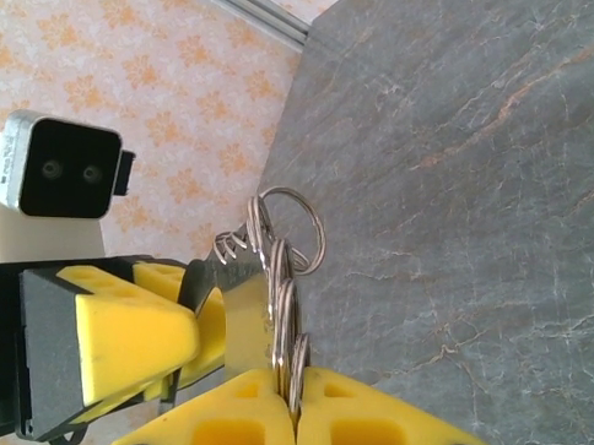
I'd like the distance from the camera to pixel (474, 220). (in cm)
Around 34.5 centimetres

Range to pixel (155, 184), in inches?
Around 29.5 inches

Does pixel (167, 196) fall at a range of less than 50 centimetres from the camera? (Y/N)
N

